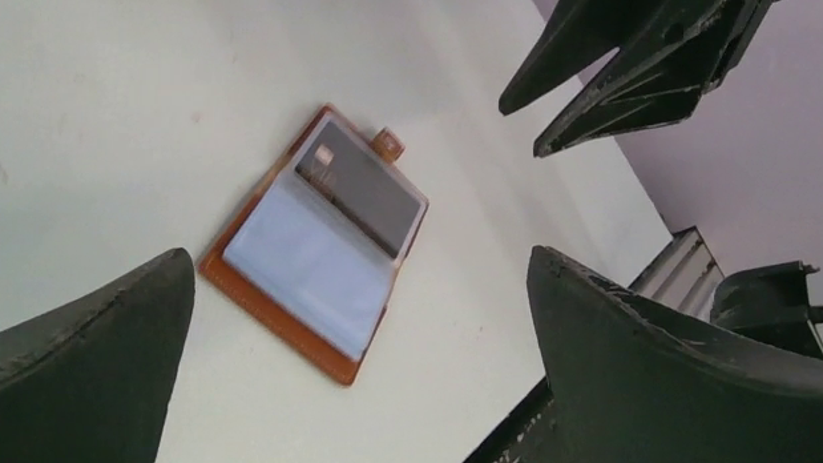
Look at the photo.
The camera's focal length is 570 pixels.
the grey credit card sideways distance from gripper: Left by 0.5 inches.
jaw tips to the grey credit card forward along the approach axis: 6.2 inches.
